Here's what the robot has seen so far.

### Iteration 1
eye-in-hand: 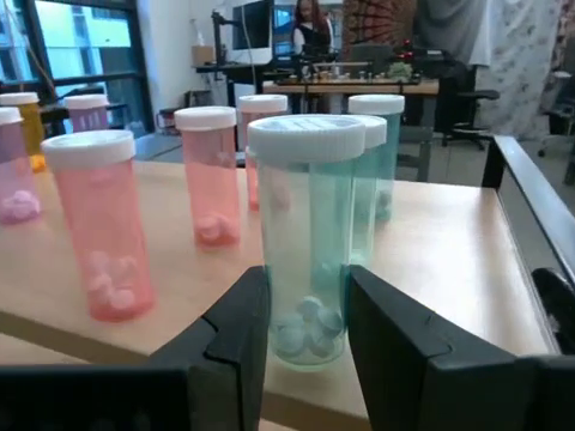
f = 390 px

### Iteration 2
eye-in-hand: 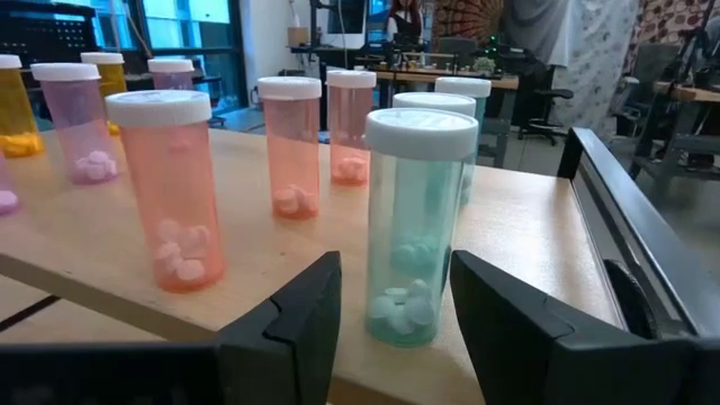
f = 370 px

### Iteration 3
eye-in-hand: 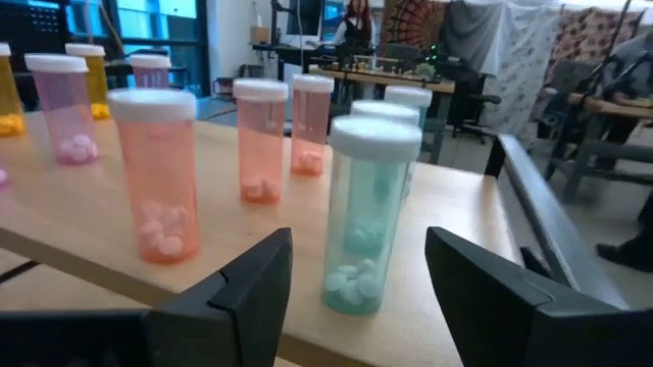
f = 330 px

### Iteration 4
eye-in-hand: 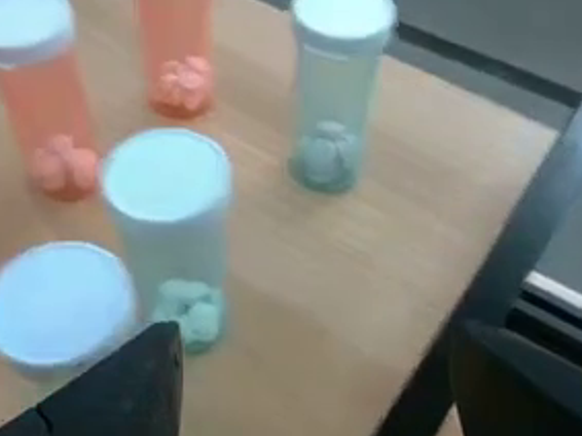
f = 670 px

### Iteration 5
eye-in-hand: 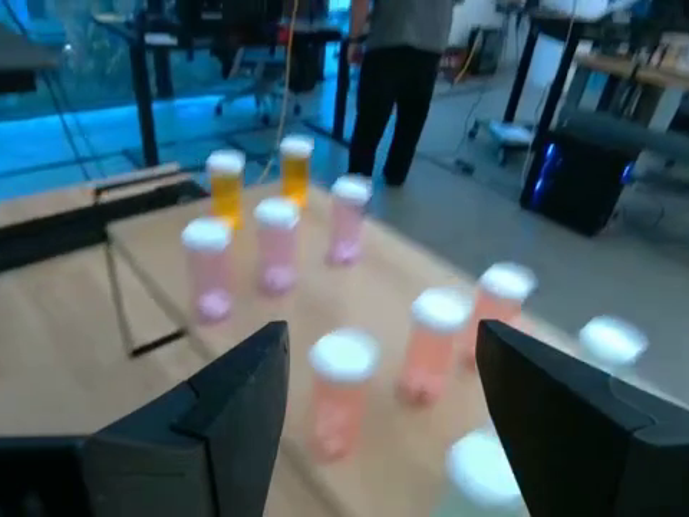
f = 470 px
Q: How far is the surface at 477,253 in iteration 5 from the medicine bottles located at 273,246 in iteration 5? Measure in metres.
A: About 2.12 m.
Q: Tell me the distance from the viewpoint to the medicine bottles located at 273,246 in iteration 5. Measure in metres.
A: Roughly 0.31 m.
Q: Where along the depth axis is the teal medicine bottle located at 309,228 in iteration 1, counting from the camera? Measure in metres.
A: 0.09 m or so.
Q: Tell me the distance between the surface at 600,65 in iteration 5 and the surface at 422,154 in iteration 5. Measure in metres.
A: My estimate is 1.23 m.
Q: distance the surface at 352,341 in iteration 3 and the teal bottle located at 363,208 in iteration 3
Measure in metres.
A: Estimated: 0.04 m.
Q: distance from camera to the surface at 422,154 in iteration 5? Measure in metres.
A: Roughly 3.36 m from the viewpoint.
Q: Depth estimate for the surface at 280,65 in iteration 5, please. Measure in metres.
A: It's about 3.44 m away.
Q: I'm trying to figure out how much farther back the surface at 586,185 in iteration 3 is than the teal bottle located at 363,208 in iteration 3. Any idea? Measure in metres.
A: It's 3.08 m deeper.
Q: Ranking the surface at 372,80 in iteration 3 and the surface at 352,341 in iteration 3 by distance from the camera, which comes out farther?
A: The surface at 372,80 in iteration 3, it's more distant.
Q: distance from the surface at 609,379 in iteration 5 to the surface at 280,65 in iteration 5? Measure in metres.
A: Around 3.70 m, point to point.
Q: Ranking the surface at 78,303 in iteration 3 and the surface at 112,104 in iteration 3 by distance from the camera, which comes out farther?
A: The surface at 78,303 in iteration 3 is farther.
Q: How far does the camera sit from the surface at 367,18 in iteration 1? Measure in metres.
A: Its depth is about 4.35 m.
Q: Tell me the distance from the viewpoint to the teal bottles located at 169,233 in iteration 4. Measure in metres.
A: 0.13 m or so.
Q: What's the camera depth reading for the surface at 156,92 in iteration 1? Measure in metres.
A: 4.81 m from the camera.
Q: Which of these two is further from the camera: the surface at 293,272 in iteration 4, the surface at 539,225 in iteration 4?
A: The surface at 293,272 in iteration 4, it's more distant.
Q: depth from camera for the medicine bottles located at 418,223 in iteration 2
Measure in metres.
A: Approximately 0.09 m.
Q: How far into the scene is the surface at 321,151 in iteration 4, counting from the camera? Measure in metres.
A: The camera is 0.21 m from the surface at 321,151 in iteration 4.
